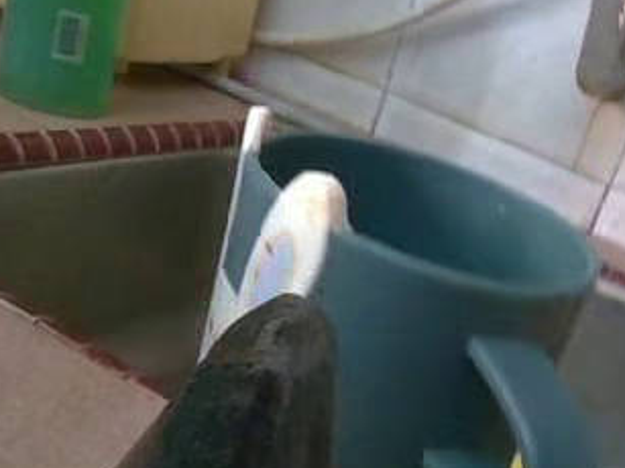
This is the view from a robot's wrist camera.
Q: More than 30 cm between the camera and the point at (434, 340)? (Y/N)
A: N
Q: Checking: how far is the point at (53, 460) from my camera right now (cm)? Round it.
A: about 21 cm
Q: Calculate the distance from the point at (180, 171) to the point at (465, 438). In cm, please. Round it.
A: about 40 cm
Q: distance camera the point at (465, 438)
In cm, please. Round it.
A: about 15 cm
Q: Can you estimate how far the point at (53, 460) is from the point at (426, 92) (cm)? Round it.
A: about 48 cm
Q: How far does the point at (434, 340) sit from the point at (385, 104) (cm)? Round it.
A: about 52 cm
